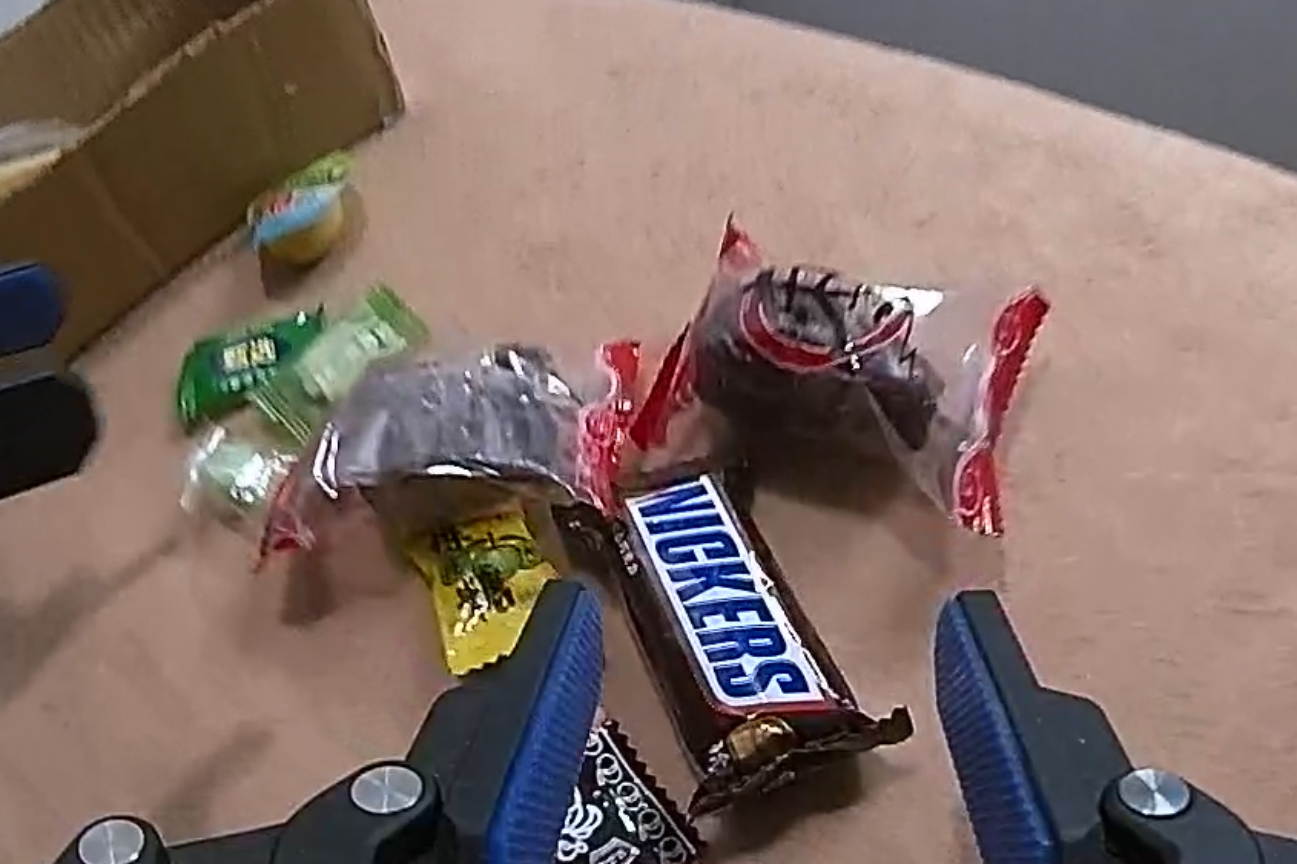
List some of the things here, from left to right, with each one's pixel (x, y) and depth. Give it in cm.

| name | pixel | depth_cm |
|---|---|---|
| green candy packet | [220, 372] | 22.5 |
| green candy packet | [295, 402] | 21.6 |
| yellow candy packet | [484, 576] | 17.4 |
| chocolate snack in clear wrapper | [484, 424] | 17.4 |
| chocolate snack in clear wrapper | [754, 699] | 14.4 |
| chocolate snack in clear wrapper | [846, 367] | 16.9 |

